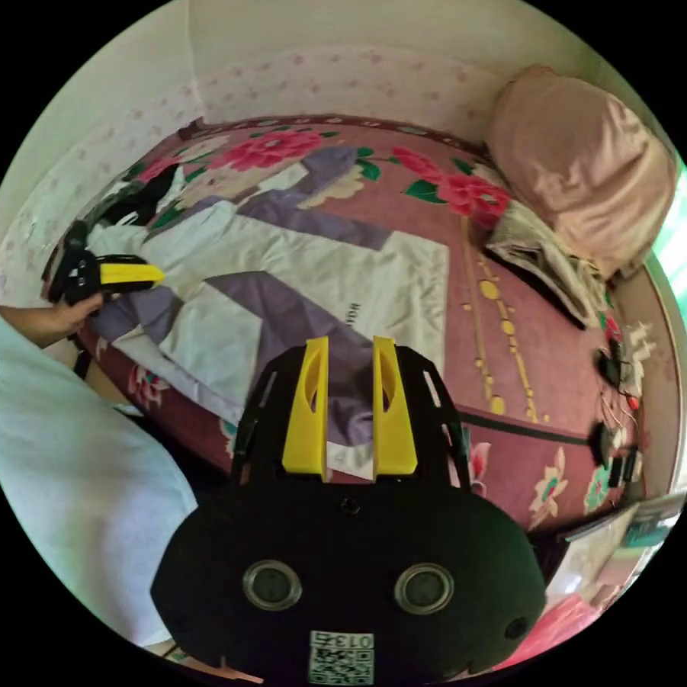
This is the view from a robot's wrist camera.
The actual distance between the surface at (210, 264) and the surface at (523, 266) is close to 0.87 m.
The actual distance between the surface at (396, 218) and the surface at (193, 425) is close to 0.74 m.
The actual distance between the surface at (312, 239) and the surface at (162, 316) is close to 0.40 m.
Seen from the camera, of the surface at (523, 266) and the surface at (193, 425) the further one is the surface at (523, 266).
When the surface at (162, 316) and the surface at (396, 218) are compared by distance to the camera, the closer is the surface at (162, 316).
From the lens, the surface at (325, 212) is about 0.56 m away.
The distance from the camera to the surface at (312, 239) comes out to 0.48 m.
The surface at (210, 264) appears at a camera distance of 0.46 m.
